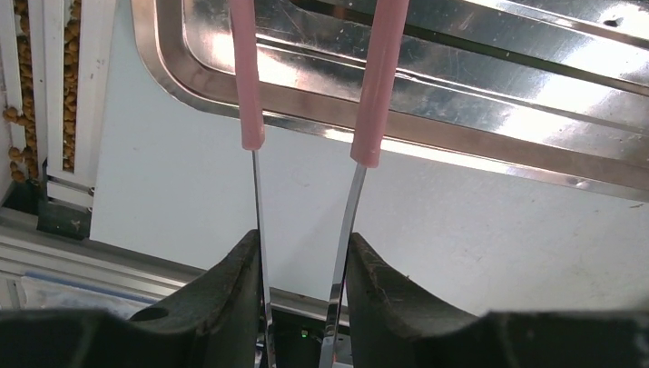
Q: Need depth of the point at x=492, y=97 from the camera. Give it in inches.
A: 8.4 inches
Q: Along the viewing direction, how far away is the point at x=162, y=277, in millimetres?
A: 373 millimetres
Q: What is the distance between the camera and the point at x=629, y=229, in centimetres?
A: 30.1 centimetres
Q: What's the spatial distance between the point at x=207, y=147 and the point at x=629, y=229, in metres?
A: 0.317 metres
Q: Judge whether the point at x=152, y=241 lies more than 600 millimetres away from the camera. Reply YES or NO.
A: NO
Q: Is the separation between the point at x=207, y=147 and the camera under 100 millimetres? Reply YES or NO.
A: NO
